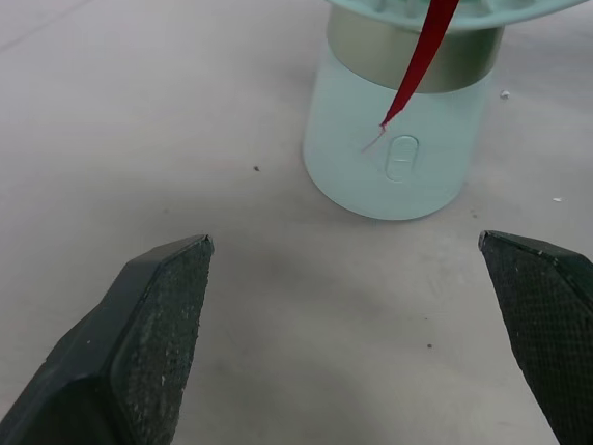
- true width of the oval button (metres): 0.01
